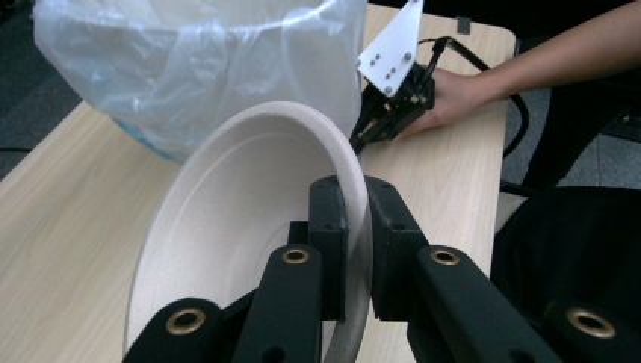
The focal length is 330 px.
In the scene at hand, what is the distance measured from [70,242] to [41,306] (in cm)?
7.0

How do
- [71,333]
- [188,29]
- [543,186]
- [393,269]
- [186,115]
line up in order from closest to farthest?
[393,269] → [188,29] → [186,115] → [71,333] → [543,186]

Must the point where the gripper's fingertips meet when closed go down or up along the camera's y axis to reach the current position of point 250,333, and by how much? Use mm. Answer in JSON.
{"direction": "down", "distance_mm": 17}

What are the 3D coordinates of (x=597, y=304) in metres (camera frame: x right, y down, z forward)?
(0.278, 0.123, 0.327)

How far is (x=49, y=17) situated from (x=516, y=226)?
1.702ft

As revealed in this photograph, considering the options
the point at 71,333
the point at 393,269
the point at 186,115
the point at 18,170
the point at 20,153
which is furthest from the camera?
the point at 20,153

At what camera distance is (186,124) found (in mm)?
207

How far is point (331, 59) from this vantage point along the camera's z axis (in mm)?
208

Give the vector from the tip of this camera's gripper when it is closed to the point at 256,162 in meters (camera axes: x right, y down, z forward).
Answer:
(-0.046, -0.018, 0.075)

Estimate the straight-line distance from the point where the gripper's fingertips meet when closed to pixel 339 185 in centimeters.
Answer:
1.4

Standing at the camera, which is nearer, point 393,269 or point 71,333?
point 393,269

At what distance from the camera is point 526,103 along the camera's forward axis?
1.328m

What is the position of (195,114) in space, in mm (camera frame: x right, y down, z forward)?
(-77, -42, 202)

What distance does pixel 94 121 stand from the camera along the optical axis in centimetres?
47.3

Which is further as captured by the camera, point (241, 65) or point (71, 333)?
point (71, 333)

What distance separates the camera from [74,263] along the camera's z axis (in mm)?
362

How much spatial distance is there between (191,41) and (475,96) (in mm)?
333

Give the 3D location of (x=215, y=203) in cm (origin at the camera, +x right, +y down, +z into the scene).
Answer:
(-6.1, 1.3, 19.2)

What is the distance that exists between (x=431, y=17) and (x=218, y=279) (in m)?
0.577

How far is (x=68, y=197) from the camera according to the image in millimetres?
408

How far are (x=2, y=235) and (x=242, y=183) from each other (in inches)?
15.18

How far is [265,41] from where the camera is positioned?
0.589 ft

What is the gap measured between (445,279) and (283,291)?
31 mm

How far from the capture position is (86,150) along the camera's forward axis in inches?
17.55

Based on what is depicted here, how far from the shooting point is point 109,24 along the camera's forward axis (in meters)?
0.183

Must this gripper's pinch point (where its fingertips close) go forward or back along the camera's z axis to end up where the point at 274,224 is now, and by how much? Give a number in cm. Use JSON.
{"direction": "forward", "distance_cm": 8.3}

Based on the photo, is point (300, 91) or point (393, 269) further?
point (300, 91)
